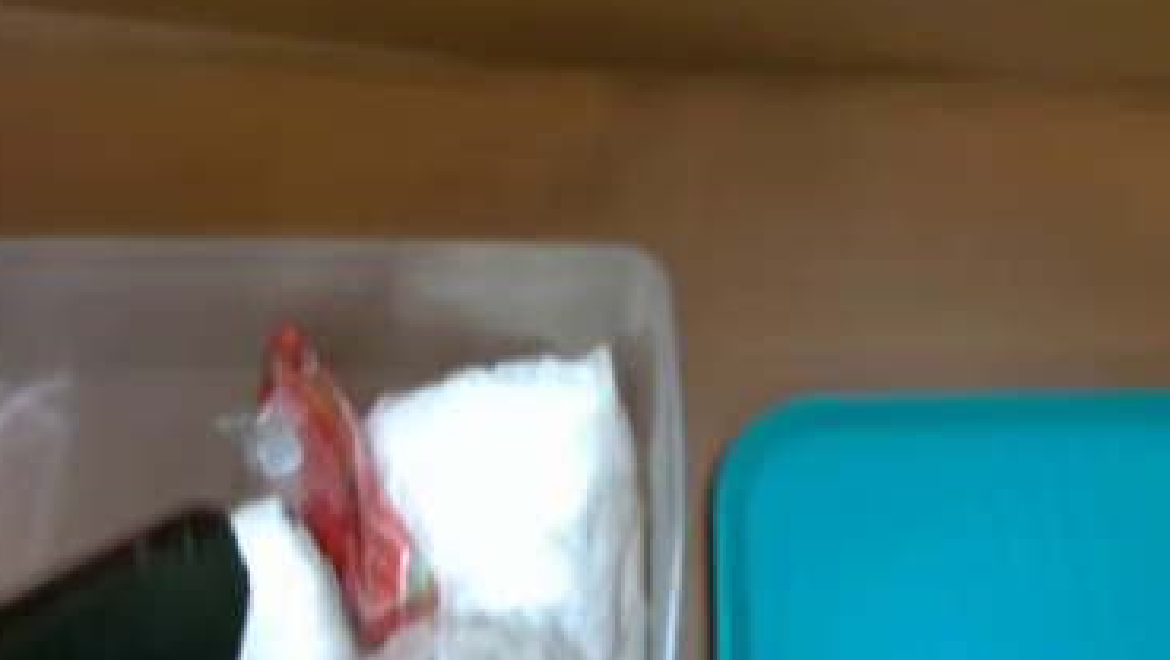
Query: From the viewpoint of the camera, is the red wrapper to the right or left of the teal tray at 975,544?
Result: left
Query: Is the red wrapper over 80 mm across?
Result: no
